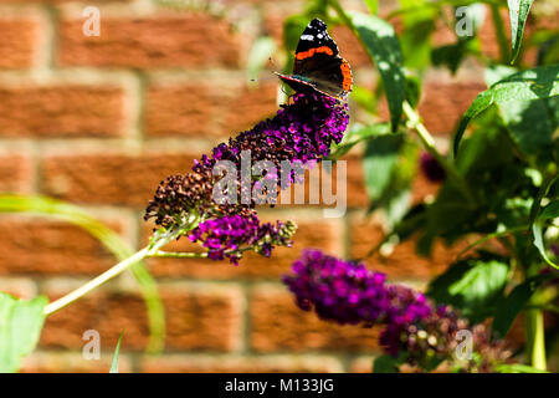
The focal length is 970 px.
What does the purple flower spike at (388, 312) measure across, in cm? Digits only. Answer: 3.5
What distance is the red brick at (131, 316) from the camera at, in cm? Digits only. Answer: 99.4
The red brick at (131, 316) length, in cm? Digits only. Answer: 19.4
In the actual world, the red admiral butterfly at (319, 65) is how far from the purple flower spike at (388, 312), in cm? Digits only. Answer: 14.8
